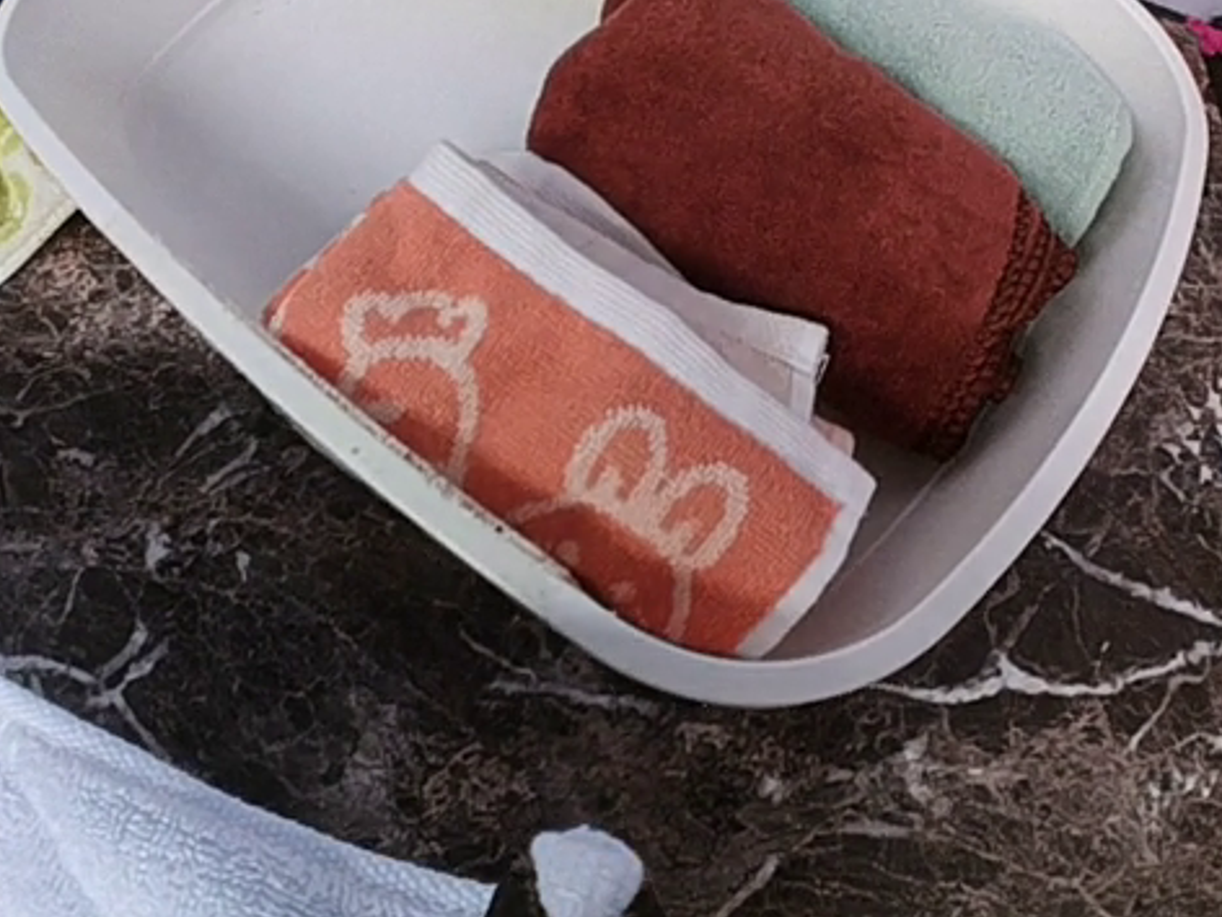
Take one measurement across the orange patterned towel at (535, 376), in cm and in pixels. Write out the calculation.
Real size ≈ 13.3 cm
Edge pixels: (351, 228), (813, 600)
Size in the image = sqrt((813 - 351)^2 + (600 - 228)^2) = 593 px
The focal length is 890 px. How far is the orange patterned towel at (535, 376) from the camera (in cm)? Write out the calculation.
Distance = focal length * real size / size in the image = 890 * 13.3 / 593 = 20.0 cm
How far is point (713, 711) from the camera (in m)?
0.24
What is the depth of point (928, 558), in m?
0.19
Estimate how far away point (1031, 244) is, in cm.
21.5
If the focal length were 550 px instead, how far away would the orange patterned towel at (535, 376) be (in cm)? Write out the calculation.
Distance = focal length * real size / size in the image = 550 * 13.3 / 593 = 12.3 cm
